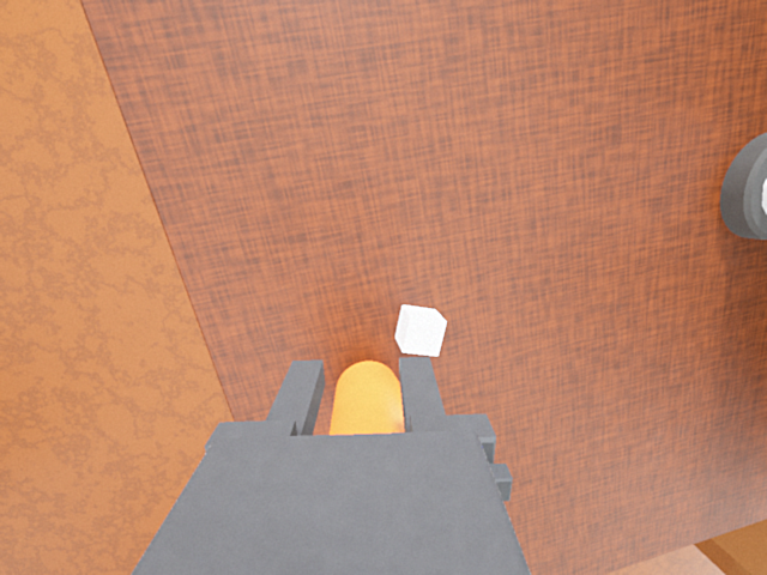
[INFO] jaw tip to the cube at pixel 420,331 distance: 99mm
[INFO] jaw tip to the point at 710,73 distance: 348mm
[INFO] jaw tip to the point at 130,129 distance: 207mm
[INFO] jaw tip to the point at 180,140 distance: 187mm
